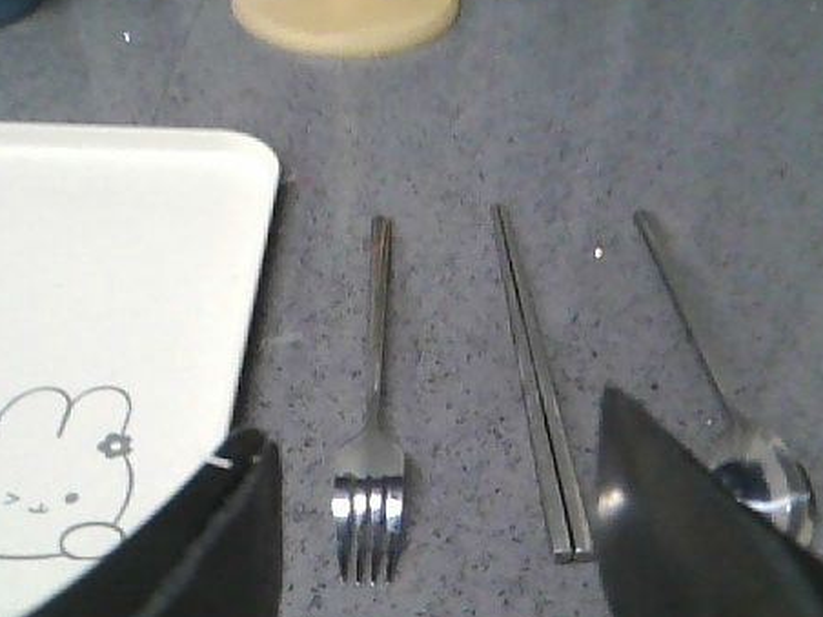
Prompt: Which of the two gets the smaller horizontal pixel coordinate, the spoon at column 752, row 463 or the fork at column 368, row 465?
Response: The fork

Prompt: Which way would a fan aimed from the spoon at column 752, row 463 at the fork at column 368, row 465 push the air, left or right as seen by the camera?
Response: Left

